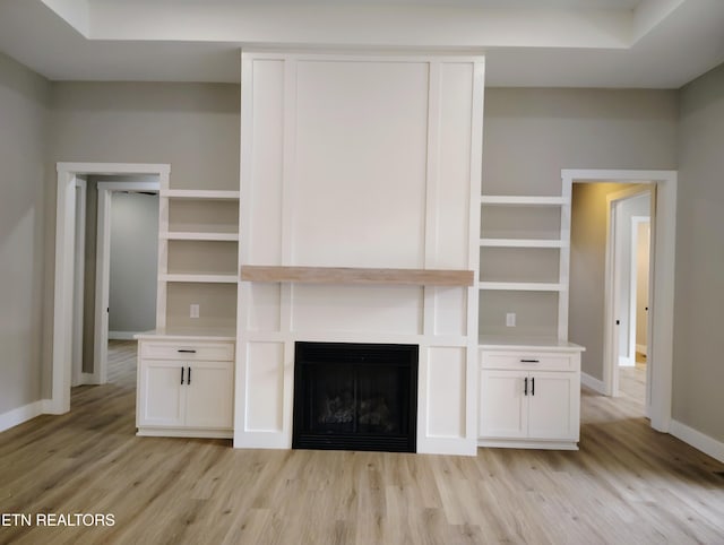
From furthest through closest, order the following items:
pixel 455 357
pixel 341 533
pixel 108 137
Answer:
pixel 108 137 → pixel 455 357 → pixel 341 533

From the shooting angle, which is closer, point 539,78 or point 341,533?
point 341,533

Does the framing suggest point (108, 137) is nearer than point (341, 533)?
No

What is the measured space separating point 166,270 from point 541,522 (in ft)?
11.2

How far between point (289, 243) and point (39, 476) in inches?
86.4

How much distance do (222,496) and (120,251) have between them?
715 cm

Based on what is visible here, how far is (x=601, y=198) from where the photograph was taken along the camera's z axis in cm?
559

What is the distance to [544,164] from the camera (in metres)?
4.18

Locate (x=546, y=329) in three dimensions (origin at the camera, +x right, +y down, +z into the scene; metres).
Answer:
(1.59, 0.49, 4.14)

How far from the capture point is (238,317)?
141 inches

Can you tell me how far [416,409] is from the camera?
11.6ft

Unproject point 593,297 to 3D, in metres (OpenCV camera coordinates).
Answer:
(2.72, 0.30, 5.64)

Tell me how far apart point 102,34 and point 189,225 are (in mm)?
1550

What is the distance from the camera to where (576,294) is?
5988 millimetres

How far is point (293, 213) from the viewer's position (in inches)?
141

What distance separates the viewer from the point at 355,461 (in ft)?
11.0

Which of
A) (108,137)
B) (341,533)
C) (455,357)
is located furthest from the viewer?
(108,137)

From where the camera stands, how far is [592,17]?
3438mm

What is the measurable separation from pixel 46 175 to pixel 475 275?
3830 mm

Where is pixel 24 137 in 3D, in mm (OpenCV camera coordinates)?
(-2836, -1135, 4031)

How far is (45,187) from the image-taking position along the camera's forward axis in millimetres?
4277

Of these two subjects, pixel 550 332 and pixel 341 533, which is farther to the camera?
pixel 550 332

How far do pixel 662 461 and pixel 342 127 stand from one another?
340cm
